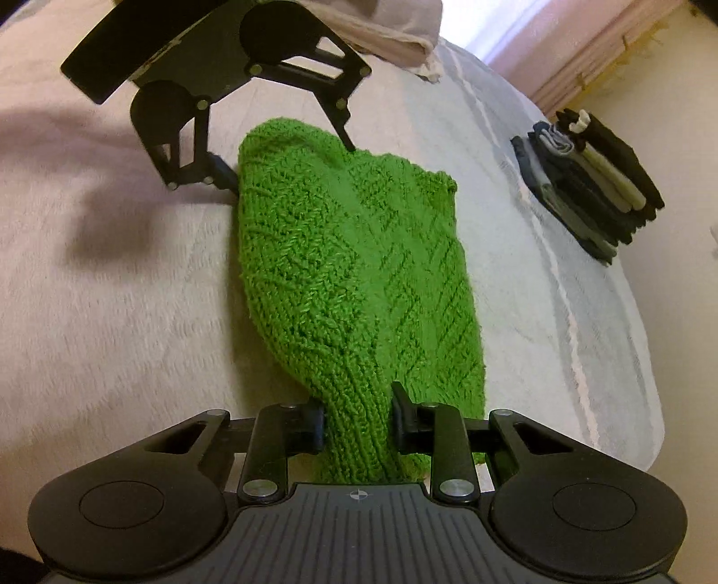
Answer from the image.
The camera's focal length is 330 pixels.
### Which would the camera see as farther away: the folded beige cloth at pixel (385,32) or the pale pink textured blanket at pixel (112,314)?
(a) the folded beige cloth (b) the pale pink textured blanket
a

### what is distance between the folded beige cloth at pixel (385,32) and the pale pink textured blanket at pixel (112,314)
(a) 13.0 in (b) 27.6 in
b

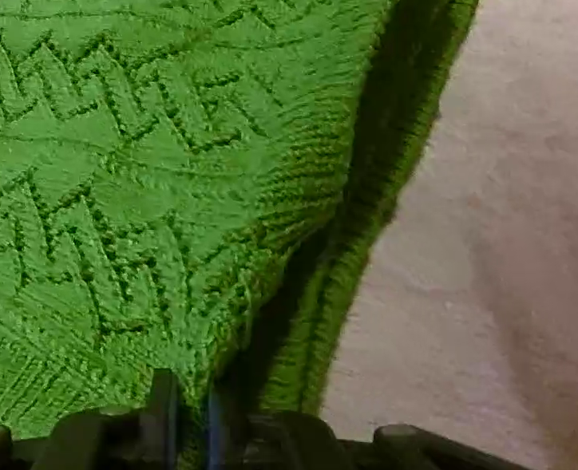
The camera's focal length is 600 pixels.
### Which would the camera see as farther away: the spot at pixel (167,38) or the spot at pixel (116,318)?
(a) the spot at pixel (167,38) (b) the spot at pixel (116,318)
a

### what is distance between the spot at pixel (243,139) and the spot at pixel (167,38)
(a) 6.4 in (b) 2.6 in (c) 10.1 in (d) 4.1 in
b

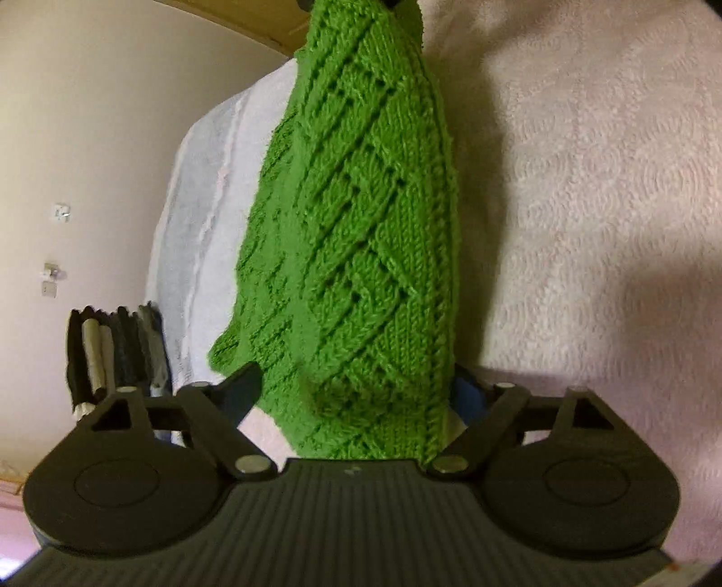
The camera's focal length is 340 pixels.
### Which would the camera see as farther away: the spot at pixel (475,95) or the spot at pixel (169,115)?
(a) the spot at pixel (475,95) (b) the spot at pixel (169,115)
b

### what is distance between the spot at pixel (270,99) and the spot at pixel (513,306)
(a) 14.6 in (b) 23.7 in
a

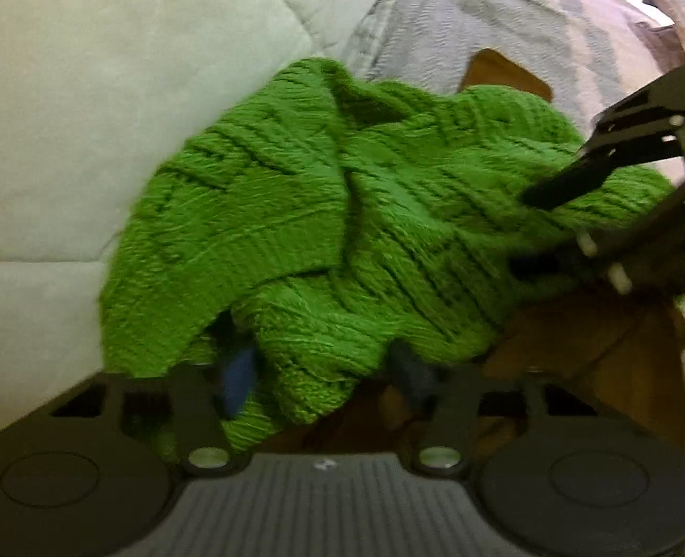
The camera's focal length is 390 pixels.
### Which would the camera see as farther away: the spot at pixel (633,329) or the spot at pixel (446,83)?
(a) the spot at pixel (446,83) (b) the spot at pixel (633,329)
a

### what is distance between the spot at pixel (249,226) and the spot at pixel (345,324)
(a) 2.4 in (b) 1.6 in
a

